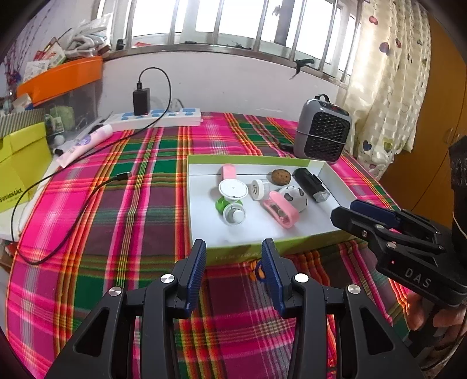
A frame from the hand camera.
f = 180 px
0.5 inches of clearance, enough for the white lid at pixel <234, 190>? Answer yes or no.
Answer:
No.
